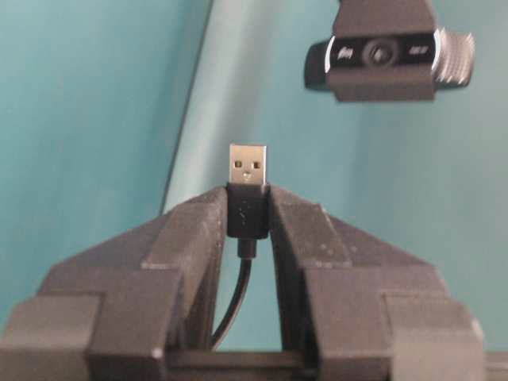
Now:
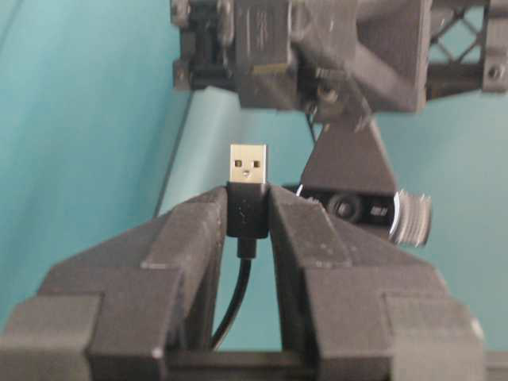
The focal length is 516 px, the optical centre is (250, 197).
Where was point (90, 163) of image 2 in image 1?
[100, 98]
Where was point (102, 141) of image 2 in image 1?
[110, 76]
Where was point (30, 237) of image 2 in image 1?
[45, 172]
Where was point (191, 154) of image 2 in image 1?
[204, 94]
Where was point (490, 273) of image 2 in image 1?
out of view
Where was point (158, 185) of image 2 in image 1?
[173, 126]
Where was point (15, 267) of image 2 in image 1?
[33, 201]
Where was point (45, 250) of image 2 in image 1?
[62, 186]
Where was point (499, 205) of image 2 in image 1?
out of view
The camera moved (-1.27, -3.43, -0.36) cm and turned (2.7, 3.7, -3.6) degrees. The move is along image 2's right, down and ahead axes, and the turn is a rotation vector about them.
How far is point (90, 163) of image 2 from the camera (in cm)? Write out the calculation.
Match in image 1: (100, 98)
Lens distortion: small
Without the rotation = (100, 98) rotated by (-2.7, -3.7, 3.6) degrees = (70, 111)
Parallax in y = 111 - 163 = -52 px
Pixels from centre = 111 - 197 = -86 px
Depth = (focal length * move down - pixels from centre * move ahead) / parallax = (516 * (-3.43) - (-86) * (-0.36)) / (-52) = (-1769.88 - 30.96) / (-52) = -1800.84 / (-52) = 34.6 cm
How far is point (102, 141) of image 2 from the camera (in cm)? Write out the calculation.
Match in image 1: (110, 76)
Lens distortion: small
Without the rotation = (110, 76) rotated by (-2.7, -3.7, 3.6) degrees = (82, 90)
Parallax in y = 90 - 141 = -51 px
Pixels from centre = 90 - 197 = -107 px
Depth = (focal length * move down - pixels from centre * move ahead) / parallax = (516 * (-3.43) - (-107) * (-0.36)) / (-51) = (-1769.88 - 38.52) / (-51) = -1808.4 / (-51) = 35.5 cm
